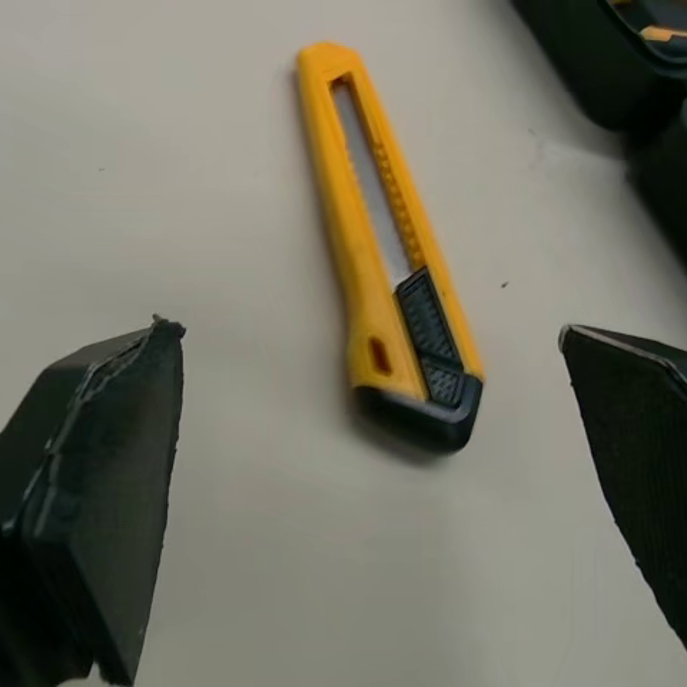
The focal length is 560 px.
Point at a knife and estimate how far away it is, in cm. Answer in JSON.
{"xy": [387, 322], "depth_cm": 14.1}
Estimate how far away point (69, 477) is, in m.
0.059
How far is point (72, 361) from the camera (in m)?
0.071
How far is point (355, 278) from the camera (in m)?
0.146
